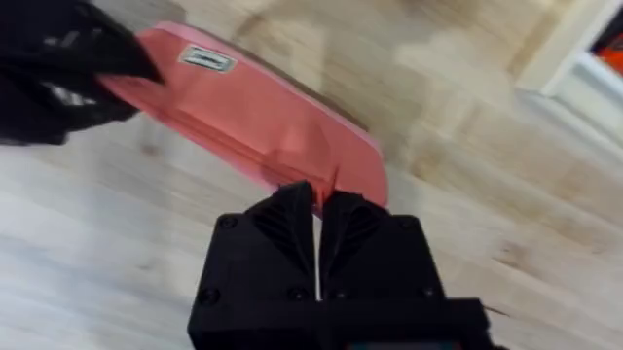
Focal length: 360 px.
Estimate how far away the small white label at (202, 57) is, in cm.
26.1
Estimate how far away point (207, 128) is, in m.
0.226
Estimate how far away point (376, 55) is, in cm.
31.0
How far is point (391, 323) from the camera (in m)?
0.097
